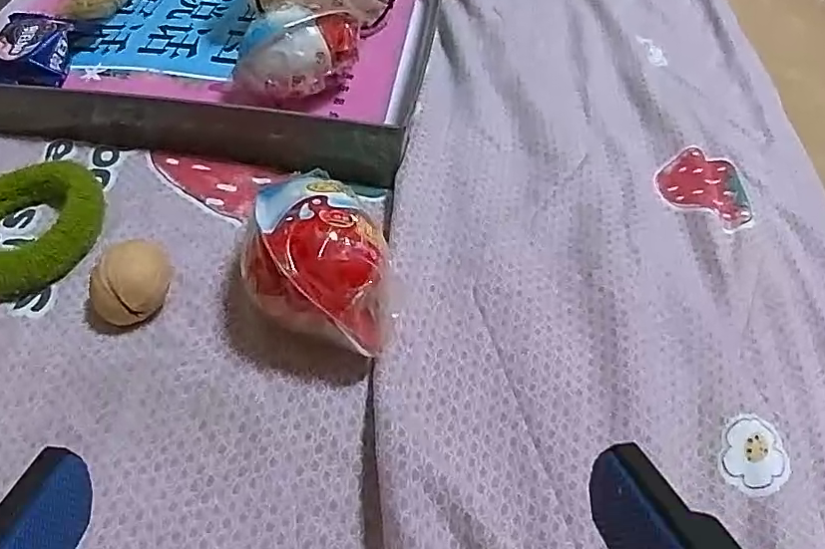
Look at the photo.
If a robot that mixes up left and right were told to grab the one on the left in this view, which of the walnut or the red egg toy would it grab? the red egg toy
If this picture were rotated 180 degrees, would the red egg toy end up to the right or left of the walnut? left
